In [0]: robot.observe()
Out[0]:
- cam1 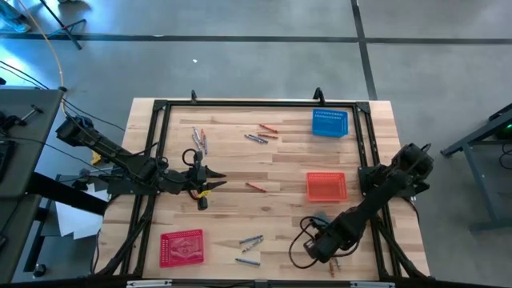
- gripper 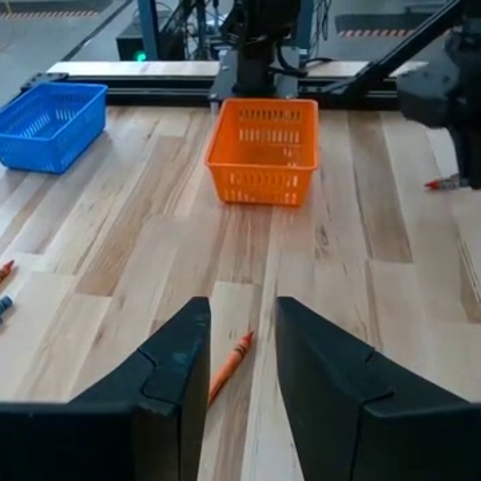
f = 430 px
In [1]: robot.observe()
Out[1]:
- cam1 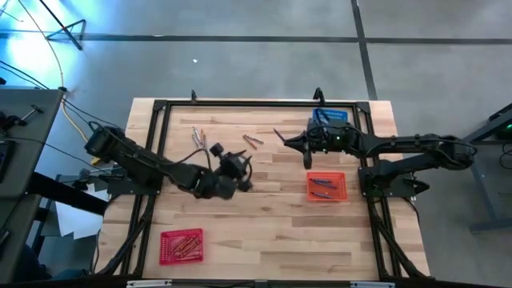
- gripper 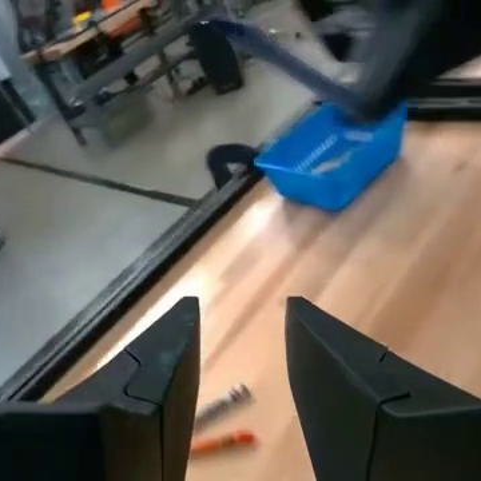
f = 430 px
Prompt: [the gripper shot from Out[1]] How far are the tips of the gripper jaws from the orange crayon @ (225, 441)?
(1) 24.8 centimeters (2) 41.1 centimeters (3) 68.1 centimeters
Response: (1) 24.8 centimeters

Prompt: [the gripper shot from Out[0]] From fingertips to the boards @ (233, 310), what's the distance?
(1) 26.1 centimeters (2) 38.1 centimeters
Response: (1) 26.1 centimeters

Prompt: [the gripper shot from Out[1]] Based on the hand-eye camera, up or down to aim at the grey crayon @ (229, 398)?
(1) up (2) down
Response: (2) down

